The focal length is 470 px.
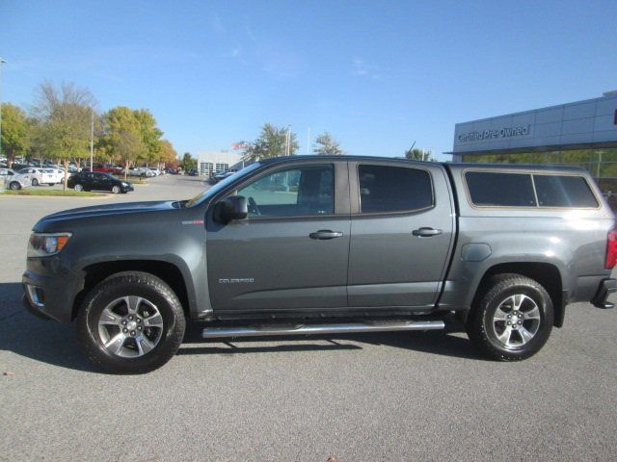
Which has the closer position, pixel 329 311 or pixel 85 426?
pixel 85 426

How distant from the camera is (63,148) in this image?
2742 cm

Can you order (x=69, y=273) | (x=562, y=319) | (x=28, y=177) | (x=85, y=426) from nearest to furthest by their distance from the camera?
1. (x=85, y=426)
2. (x=69, y=273)
3. (x=562, y=319)
4. (x=28, y=177)

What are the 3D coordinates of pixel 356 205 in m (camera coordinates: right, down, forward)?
(0.44, -0.23, 4.28)

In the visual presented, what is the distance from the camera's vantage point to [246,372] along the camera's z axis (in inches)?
160

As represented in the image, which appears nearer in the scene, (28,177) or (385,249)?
(385,249)

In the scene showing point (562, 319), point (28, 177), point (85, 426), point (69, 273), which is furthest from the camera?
point (28, 177)

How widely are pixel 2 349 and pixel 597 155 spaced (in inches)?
987

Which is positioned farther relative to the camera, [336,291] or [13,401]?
[336,291]

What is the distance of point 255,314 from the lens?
13.8 ft

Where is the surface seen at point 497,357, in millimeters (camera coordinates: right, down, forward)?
(1805, 1208, 4465)

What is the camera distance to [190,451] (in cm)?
291

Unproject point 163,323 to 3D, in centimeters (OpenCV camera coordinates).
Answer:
(-123, 79, 399)

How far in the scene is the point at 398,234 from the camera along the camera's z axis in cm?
426

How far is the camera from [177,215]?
4.05m

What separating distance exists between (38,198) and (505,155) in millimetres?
26824

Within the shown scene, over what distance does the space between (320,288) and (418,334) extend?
1649 mm

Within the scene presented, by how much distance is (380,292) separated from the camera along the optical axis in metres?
4.31

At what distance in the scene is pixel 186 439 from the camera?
3.04 metres

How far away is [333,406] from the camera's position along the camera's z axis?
11.5 ft

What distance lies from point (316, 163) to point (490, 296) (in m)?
2.06

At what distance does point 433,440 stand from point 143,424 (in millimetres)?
1958

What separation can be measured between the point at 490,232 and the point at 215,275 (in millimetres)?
2549
